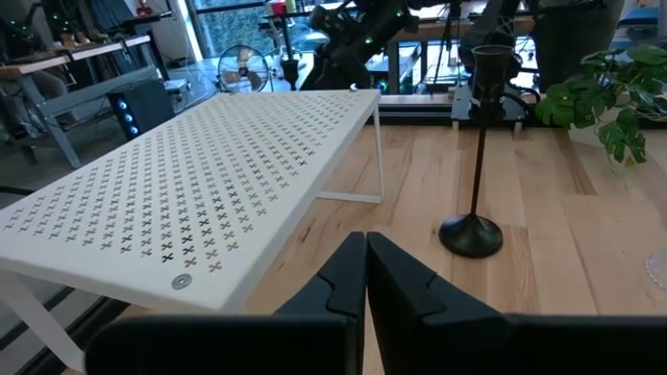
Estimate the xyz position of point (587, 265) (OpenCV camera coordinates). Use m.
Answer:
(0.260, 0.077, 0.346)

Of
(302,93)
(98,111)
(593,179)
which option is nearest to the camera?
(302,93)

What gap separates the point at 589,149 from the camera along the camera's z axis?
540 millimetres

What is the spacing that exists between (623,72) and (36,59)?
12.858 ft

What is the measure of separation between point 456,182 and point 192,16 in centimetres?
513.4

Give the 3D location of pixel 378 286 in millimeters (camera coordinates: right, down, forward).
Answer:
(11, 24, 86)

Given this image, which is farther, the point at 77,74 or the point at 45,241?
the point at 77,74

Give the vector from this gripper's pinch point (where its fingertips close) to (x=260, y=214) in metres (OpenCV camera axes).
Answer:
(-0.058, -0.004, 0.104)

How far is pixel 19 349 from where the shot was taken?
1.054 feet

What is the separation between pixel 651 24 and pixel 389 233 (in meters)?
3.777

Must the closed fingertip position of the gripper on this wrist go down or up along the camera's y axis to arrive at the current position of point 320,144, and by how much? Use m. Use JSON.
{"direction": "up", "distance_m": 0.059}

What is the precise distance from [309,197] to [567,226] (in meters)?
0.339

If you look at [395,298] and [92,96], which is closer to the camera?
[395,298]

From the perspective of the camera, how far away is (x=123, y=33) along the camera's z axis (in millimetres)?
3562

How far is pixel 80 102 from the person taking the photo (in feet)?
10.220

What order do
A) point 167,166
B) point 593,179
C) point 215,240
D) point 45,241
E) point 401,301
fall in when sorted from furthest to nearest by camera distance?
point 593,179 > point 167,166 > point 45,241 > point 215,240 > point 401,301

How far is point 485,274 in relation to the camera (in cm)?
35.3

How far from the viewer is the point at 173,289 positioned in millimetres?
166

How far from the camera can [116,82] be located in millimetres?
3361

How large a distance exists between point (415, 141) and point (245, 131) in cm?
38.8

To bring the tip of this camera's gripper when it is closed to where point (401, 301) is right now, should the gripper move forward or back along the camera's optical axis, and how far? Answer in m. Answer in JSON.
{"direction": "back", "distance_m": 0.042}

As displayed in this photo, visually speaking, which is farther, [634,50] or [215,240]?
[634,50]

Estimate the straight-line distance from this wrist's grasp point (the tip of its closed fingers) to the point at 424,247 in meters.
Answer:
0.309

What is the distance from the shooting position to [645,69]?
19.02 inches

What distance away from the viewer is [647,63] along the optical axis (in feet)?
1.572

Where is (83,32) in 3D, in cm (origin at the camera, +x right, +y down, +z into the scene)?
(-250.2, -157.1, 331.7)

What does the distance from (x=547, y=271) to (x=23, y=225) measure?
45.7 centimetres
